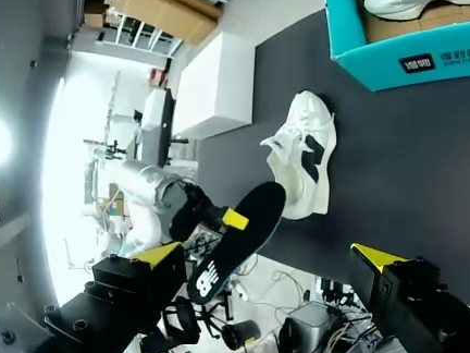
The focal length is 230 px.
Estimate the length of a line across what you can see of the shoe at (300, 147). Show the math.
Actual span ≈ 25.7 cm
Opposite edges: (291, 103), (314, 214)
Apparent span = √((314 − 291)² + (214 − 103)²) = 113 px
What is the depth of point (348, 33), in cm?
37.0
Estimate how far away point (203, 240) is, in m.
2.266
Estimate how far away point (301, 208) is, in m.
0.460
